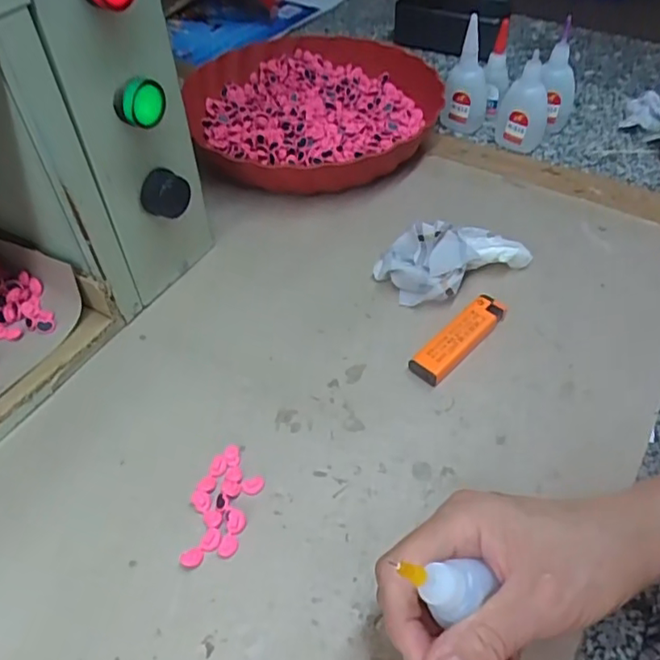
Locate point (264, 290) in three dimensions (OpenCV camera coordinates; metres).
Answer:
(-0.050, -0.030, 0.455)

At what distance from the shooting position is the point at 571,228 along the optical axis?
488 mm

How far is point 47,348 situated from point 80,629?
7.10 inches

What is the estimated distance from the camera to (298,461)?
352 millimetres

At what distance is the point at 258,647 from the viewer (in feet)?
0.933

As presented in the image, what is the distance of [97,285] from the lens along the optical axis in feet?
1.302

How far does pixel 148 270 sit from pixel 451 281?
0.718 feet

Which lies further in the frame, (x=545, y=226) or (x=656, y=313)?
(x=545, y=226)

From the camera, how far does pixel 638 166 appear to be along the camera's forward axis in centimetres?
56.6

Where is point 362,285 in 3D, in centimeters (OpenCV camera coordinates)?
(2.5, -3.4, 44.9)

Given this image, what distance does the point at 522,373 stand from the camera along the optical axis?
39.1cm

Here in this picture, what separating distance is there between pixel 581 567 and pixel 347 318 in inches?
9.07

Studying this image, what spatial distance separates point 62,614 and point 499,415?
26.3cm

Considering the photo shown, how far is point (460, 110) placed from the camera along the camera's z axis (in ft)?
1.970

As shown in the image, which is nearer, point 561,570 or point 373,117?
point 561,570

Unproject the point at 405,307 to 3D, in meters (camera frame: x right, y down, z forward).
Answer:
(0.054, -0.016, 0.429)

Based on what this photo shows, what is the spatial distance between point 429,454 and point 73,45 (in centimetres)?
29.6

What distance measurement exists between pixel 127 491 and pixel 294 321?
159mm

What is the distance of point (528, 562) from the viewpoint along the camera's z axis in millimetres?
244

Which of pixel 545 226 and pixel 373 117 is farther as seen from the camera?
pixel 373 117

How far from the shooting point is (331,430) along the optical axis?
0.366 meters

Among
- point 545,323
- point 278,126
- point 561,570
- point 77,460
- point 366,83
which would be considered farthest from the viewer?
point 366,83

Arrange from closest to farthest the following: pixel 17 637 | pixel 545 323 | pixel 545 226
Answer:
pixel 17 637 < pixel 545 323 < pixel 545 226
